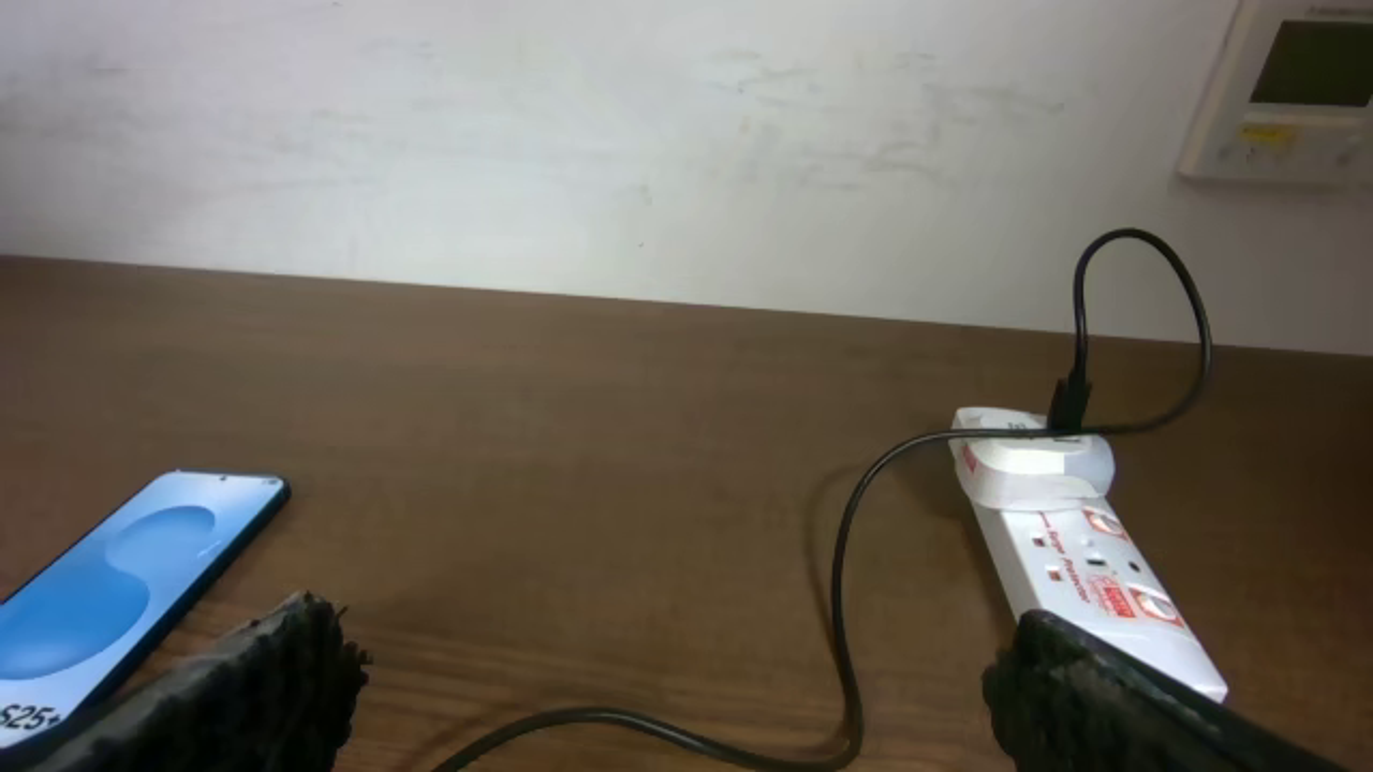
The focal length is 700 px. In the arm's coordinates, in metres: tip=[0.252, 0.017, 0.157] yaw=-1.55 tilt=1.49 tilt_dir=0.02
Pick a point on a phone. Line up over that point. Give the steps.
Phone: pixel (93, 612)
Spot straight below the gripper: below the picture
Gap right in the picture ≈ -0.244 m
Gap up in the picture ≈ 0.140 m
Picture right, in the arm's axes = (cos(yaw), sin(yaw)) = (cos(-1.55), sin(-1.55)) = (0.021, -1.000)
Picture up, in the arm's axes = (-sin(yaw), cos(yaw)) = (1.000, 0.021)
Move = gap right * picture right + gap up * picture up = -0.244 * (0.021, -1.000) + 0.140 * (1.000, 0.021) = (0.135, 0.247) m
Target = tip + move = (0.252, 0.017) + (0.135, 0.247) = (0.387, 0.264) m
Distance to move = sqrt(0.135^2 + 0.247^2) = 0.281 m
Lined up already (within 0.02 m)? 0.281 >= 0.02, so no
